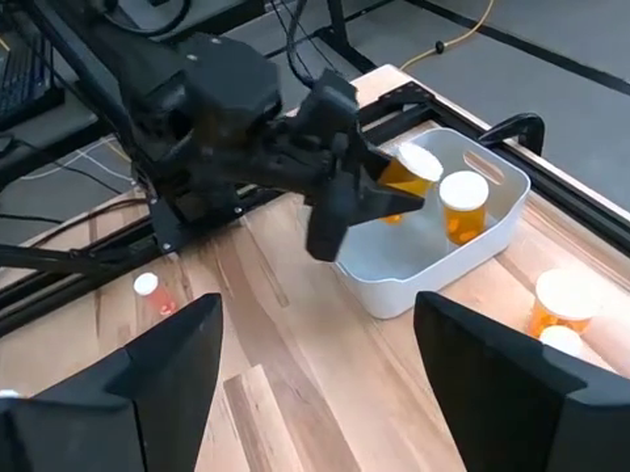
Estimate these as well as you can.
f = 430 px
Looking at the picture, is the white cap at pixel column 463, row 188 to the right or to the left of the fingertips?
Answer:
right
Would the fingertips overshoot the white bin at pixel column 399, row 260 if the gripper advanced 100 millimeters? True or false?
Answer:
false
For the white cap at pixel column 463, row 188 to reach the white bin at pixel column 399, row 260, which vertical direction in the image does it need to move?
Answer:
down
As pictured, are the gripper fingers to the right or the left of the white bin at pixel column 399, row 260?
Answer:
left
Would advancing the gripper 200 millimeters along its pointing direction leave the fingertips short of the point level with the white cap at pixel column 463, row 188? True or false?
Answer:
true
